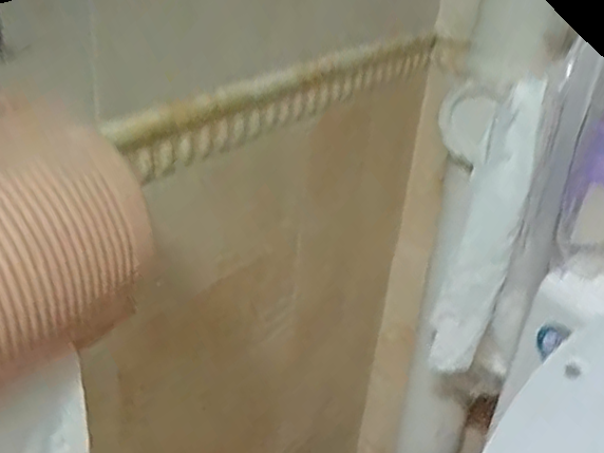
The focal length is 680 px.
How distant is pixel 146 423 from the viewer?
78.9 cm

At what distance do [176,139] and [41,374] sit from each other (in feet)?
0.873

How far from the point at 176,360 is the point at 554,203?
0.454 m

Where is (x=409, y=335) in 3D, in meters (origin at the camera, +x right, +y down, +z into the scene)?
(0.207, 0.210, 1.321)

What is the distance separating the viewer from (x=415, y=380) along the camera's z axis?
1102mm

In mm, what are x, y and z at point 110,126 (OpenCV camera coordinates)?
(-149, -78, 530)

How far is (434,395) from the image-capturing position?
1.110 metres

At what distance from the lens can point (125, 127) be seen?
1.785ft

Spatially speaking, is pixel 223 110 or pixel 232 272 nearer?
pixel 223 110

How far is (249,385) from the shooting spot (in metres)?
0.919

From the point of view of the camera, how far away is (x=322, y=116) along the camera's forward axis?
844mm

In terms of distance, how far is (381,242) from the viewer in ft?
3.605

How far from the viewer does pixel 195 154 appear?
26.62 inches

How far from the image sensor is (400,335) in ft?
4.319

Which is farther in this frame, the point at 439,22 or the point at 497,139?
the point at 439,22

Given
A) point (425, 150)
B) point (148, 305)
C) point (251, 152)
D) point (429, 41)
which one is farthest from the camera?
point (425, 150)

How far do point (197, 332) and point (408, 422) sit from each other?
0.512 m

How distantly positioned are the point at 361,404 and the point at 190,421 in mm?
552

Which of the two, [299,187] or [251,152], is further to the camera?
[299,187]

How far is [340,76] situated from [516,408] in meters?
0.435

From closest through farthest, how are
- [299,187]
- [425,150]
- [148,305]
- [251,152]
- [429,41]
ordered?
[148,305] < [251,152] < [299,187] < [429,41] < [425,150]

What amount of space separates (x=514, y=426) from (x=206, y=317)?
0.362 m

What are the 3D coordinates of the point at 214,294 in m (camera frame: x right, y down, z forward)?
(-0.099, 0.077, 0.776)
